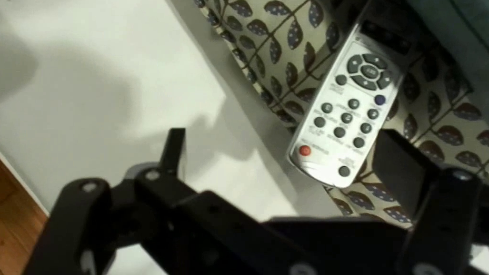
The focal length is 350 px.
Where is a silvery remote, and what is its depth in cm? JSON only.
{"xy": [336, 133], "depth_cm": 22.9}
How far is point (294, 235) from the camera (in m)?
0.090
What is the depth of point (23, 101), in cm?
34.6
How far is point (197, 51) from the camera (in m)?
0.372
